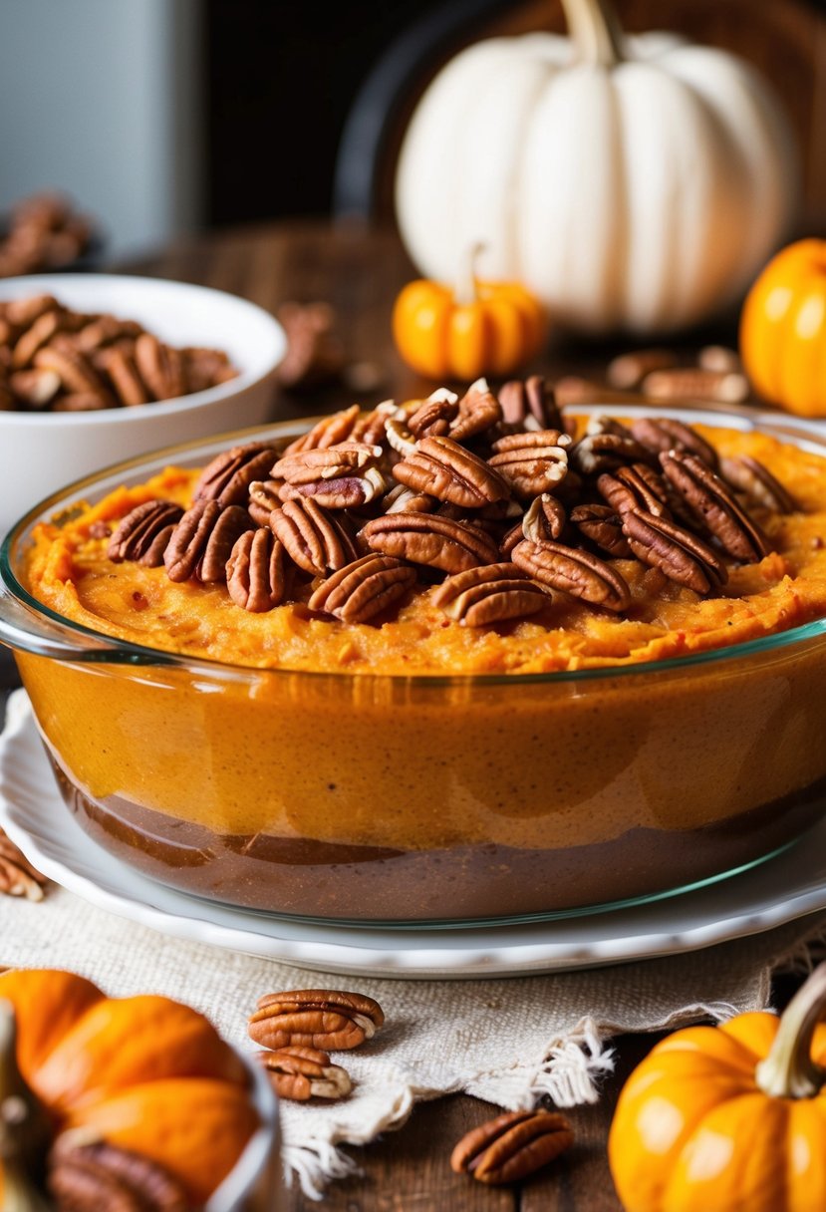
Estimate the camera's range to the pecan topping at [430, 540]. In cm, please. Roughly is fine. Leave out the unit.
61
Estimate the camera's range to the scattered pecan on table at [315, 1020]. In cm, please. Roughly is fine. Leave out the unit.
58
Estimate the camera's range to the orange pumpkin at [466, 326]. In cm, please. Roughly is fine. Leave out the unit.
94
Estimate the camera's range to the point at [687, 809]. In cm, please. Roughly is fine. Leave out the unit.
59
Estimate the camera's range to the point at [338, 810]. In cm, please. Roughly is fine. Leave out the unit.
58
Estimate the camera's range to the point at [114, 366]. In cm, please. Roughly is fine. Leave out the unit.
82
